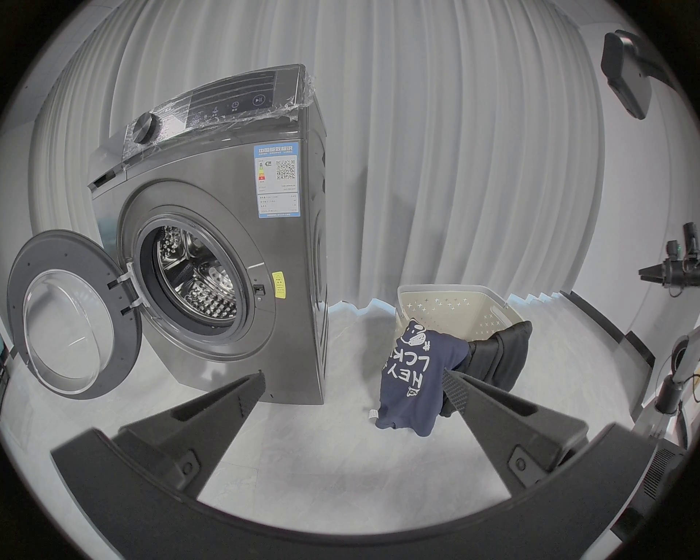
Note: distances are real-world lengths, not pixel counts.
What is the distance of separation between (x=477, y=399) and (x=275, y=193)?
314mm

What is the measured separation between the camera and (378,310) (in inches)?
42.11

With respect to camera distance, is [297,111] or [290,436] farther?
[290,436]

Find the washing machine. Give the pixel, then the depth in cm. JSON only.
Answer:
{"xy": [292, 292], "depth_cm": 34.2}

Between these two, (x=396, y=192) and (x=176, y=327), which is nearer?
(x=176, y=327)

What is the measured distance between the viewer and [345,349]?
80.9cm

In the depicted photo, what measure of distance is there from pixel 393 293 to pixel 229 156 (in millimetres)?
952

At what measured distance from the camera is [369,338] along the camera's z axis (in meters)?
0.869

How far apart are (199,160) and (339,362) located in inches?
30.38

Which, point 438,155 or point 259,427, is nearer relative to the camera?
point 259,427

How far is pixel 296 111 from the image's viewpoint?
0.650ft

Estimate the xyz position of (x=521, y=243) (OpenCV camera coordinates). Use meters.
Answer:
(1.069, -0.225, 0.922)

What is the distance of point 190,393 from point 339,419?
581mm

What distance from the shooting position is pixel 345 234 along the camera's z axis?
2.988 feet

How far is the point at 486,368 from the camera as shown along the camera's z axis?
409 mm

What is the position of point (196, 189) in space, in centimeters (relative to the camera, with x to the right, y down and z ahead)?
(-25.5, -15.1, 24.4)

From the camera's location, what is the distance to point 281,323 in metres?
0.377

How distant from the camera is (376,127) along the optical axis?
0.629 m
